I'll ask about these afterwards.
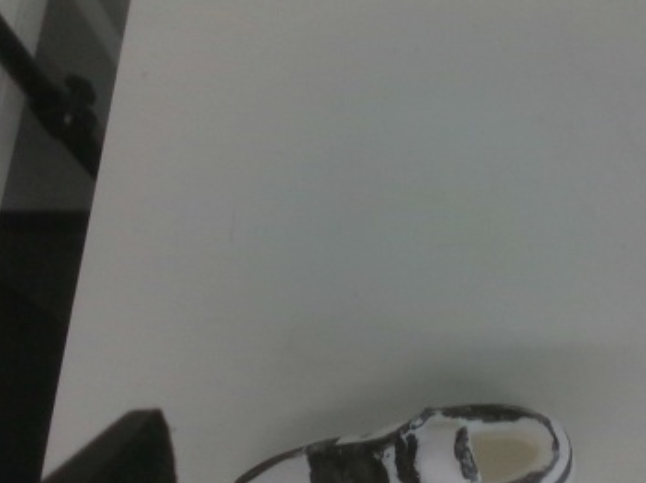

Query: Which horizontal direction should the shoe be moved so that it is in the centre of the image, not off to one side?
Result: left
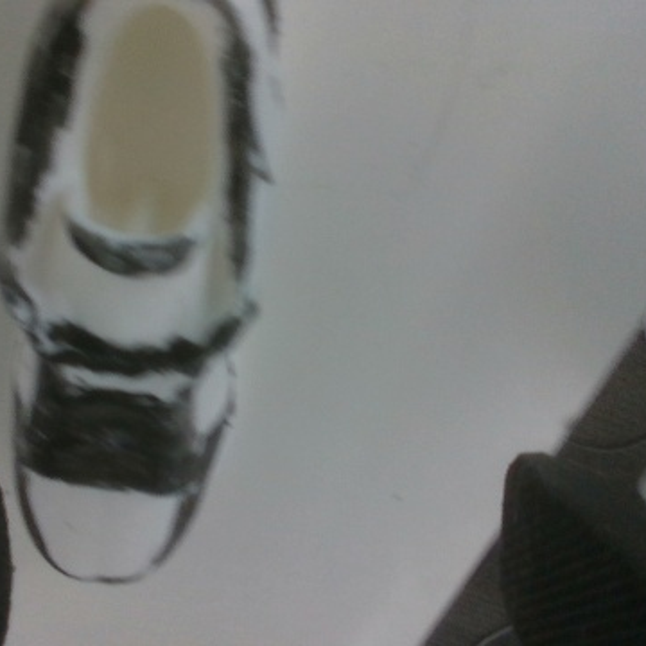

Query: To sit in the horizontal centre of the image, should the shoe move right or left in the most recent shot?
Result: right
